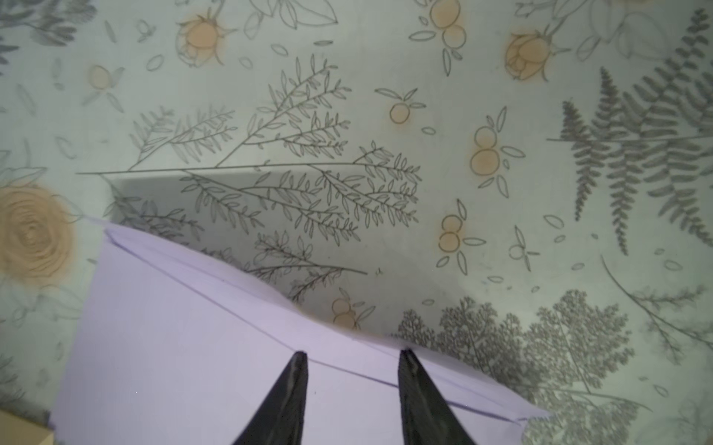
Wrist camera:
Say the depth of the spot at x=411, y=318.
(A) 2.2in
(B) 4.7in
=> B
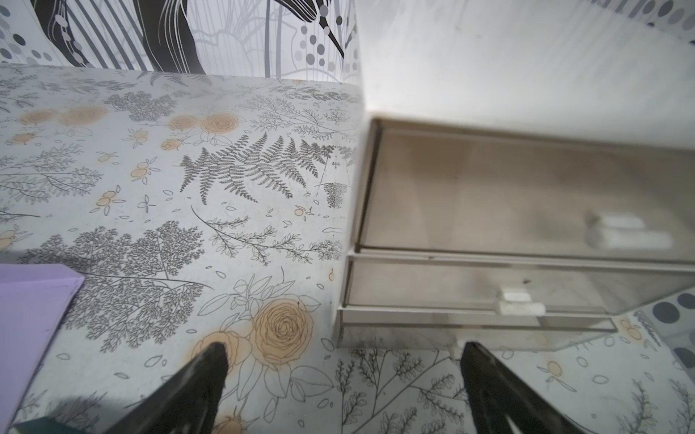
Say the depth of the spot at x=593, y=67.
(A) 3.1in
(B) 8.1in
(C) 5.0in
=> A
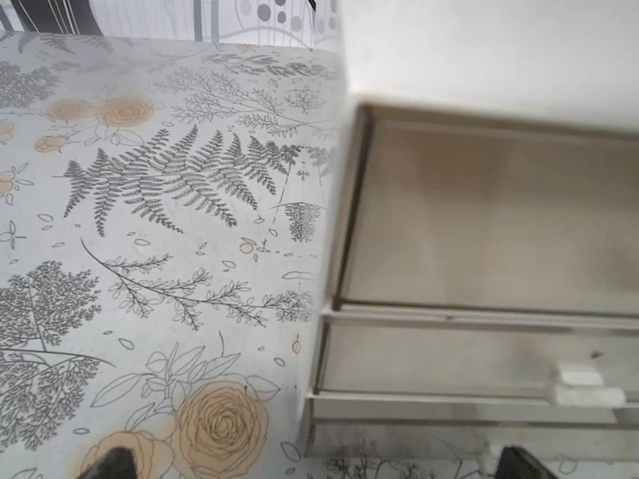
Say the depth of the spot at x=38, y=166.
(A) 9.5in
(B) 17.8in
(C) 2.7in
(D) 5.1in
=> A
